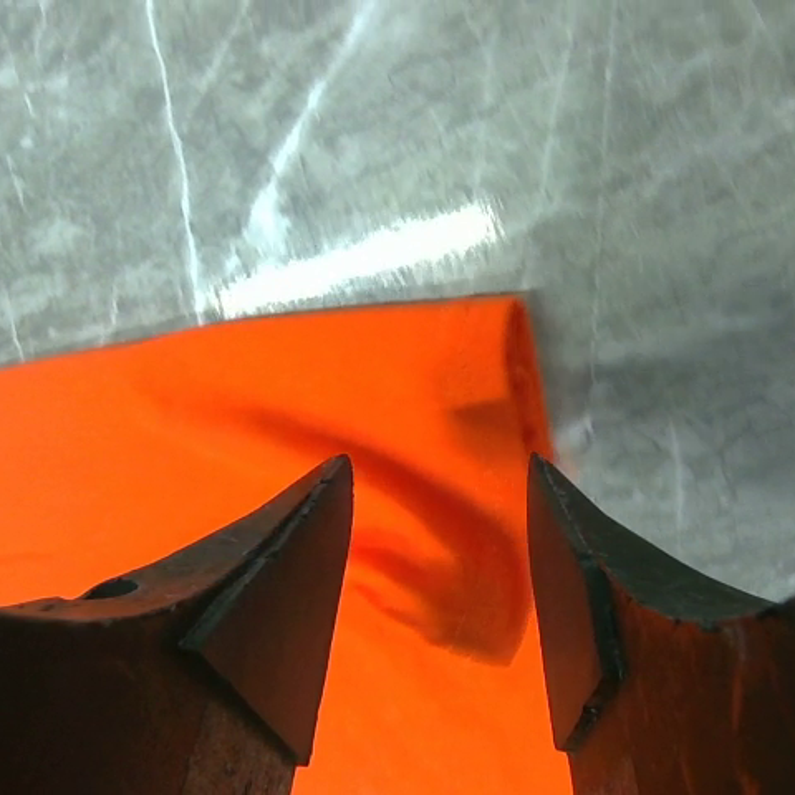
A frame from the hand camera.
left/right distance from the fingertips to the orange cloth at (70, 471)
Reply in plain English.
Laterally, the orange cloth at (70, 471) lies away from the gripper tips by 5.2 in left.

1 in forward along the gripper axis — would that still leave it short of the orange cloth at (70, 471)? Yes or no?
yes

